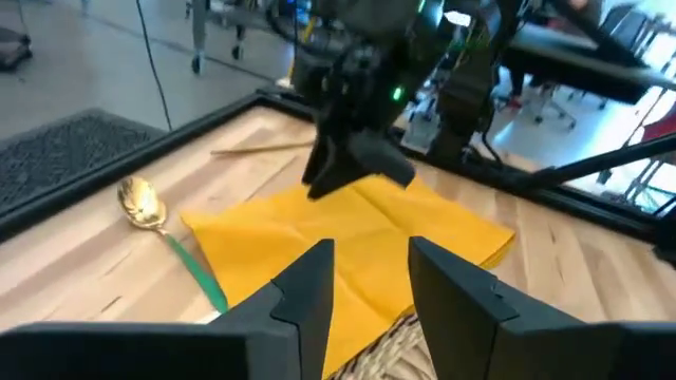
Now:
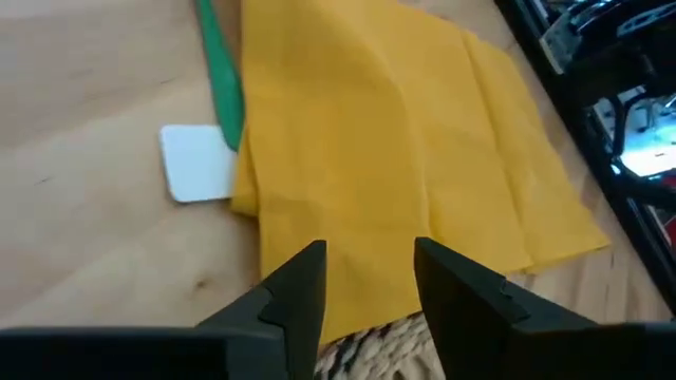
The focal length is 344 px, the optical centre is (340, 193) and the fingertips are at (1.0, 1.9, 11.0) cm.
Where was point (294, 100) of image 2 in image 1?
[245, 278]
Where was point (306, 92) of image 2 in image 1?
[250, 270]
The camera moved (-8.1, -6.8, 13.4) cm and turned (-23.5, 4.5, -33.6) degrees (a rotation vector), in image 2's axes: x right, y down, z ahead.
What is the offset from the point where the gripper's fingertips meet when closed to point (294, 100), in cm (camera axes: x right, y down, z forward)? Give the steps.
In image 1: (245, 278)
Lens distortion: small
Without the rotation = (245, 278) rotated by (23.5, -4.5, 33.6) degrees = (223, 65)
Shift in x = 223 - 294 = -71 px
Pixels from centre = 223 - 340 = -117 px
Depth = (focal length * move right - pixels from centre * move ahead) / shift = (344 * (-8.1) - (-117) * 13.4) / (-71) = (-2786.4 - (-1567.8)) / (-71) = -1218.6 / (-71) = 17.2 cm
Right of the camera = (x - centre x) * depth / focal length = (294 - 340) * 17.2 / 344 = -2.3 cm
Down from the camera = (y - centre y) * depth / focal length = (100 - 193) * 17.2 / 344 = -4.6 cm
From the fingertips = (right, down, depth) - fingertips = (-2.3, -4.6, 17.2) - (1.0, 1.9, 11.0) = (-3.3, -6.5, 6.2) cm
Between the fingers? no
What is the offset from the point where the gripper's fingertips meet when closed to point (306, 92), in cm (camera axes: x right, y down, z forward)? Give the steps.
In image 1: (250, 270)
Lens distortion: small
Without the rotation = (250, 270) rotated by (23.5, -4.5, 33.6) degrees = (232, 60)
Shift in x = 232 - 306 = -74 px
Pixels from centre = 232 - 340 = -108 px
Depth = (focal length * move right - pixels from centre * move ahead) / shift = (344 * (-8.1) - (-108) * 13.4) / (-74) = (-2786.4 - (-1447.2)) / (-74) = -1339.2 / (-74) = 18.1 cm
Right of the camera = (x - centre x) * depth / focal length = (306 - 340) * 18.1 / 344 = -1.8 cm
Down from the camera = (y - centre y) * depth / focal length = (92 - 193) * 18.1 / 344 = -5.3 cm
From the fingertips = (right, down, depth) - fingertips = (-1.8, -5.3, 18.1) - (1.0, 1.9, 11.0) = (-2.8, -7.2, 7.1) cm
Between the fingers? no
